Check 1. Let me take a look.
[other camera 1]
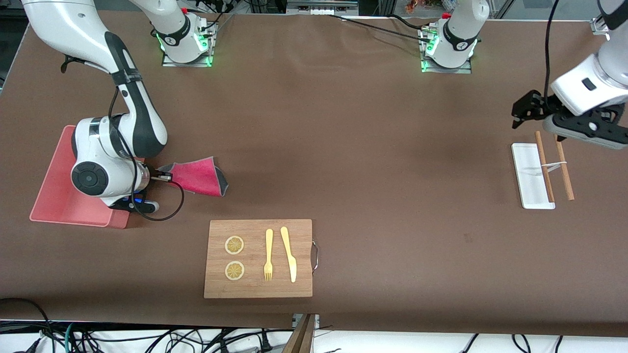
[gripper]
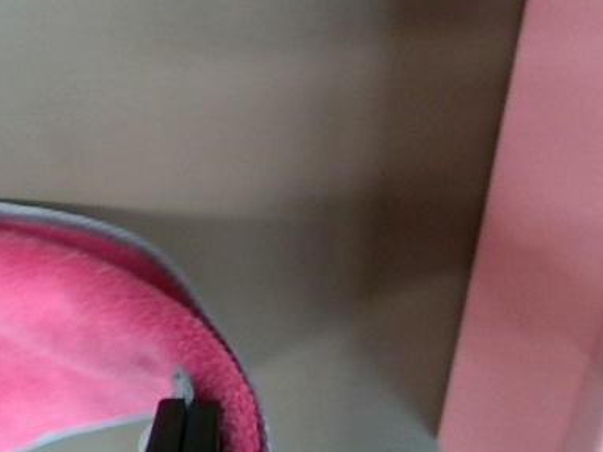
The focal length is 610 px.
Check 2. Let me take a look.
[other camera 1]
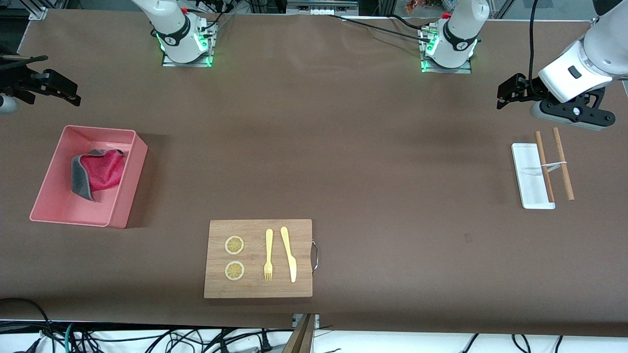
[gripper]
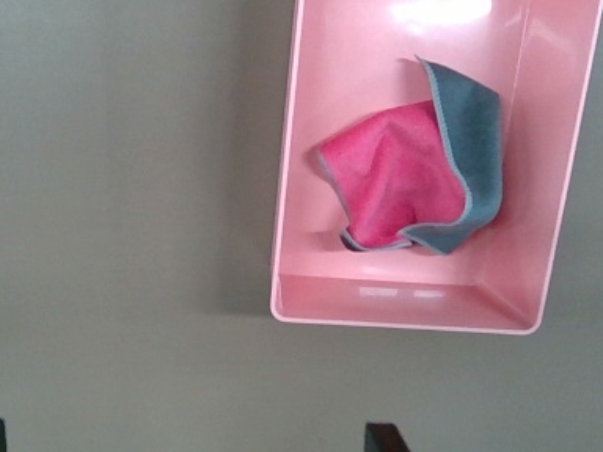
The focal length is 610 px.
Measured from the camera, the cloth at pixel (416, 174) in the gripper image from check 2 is 598 mm away.
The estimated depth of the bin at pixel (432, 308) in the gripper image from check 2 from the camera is 592 mm.
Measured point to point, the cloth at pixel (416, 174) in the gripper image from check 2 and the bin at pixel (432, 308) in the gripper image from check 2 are 127 mm apart.
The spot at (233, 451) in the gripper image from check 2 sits 665 mm from the camera.
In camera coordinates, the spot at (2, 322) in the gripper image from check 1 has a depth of 219 mm.
